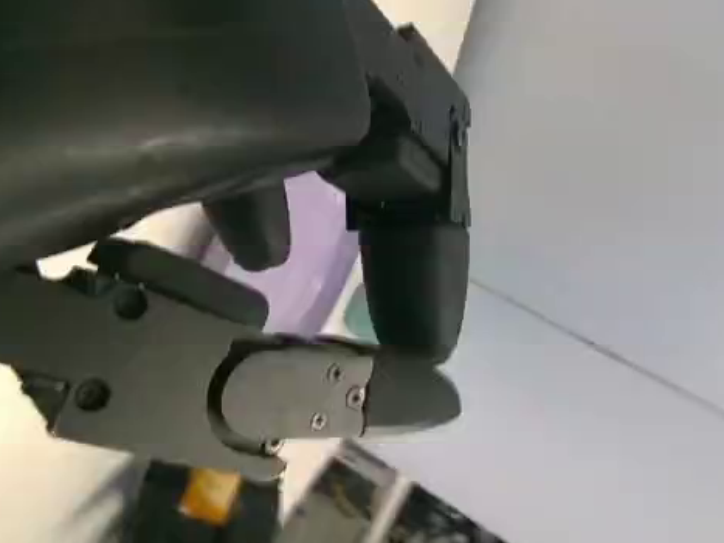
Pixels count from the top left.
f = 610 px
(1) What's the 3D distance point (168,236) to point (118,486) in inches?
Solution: 7.3 inches
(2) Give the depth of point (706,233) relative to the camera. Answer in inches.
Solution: 23.3 inches
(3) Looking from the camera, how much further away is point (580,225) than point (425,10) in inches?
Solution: 6.7 inches
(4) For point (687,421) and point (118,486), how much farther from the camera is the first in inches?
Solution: 11.7 inches
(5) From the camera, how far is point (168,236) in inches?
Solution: 12.2 inches
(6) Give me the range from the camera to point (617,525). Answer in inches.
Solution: 31.6 inches
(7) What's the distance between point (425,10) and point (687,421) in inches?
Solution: 21.3 inches
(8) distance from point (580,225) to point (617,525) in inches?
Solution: 17.2 inches
